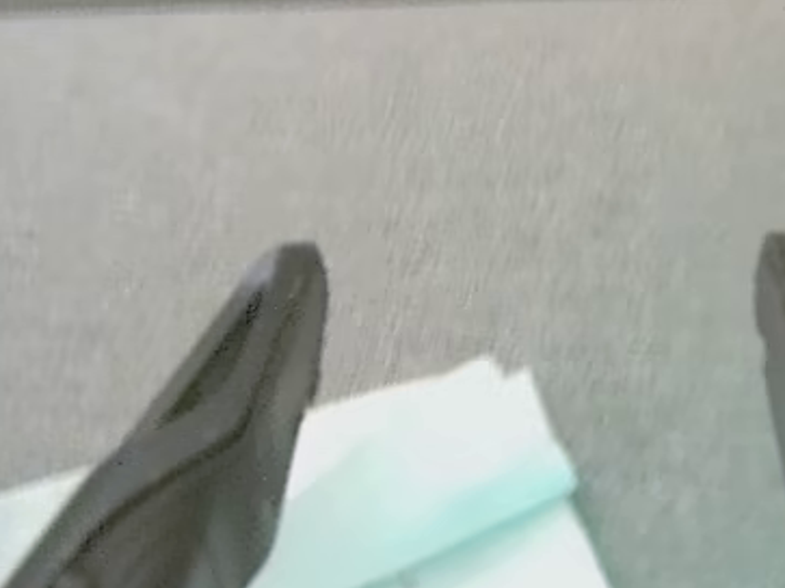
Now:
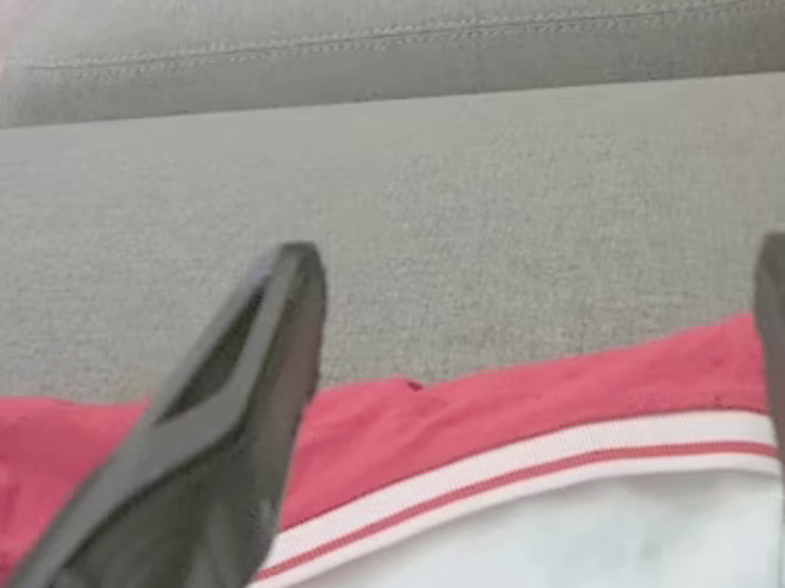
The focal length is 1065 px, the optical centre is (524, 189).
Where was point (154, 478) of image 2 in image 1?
on the gripper
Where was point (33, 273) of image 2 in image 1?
out of view
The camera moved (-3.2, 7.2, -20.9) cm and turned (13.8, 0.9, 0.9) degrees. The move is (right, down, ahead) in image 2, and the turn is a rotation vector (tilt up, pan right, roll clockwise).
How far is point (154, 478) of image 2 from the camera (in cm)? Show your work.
In image 1: it moves with the camera, so can't triangulate
Depth ≈ 8.0 cm
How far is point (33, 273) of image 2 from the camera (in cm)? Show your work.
In image 1: out of view, so can't triangulate
Depth ≈ 38.1 cm
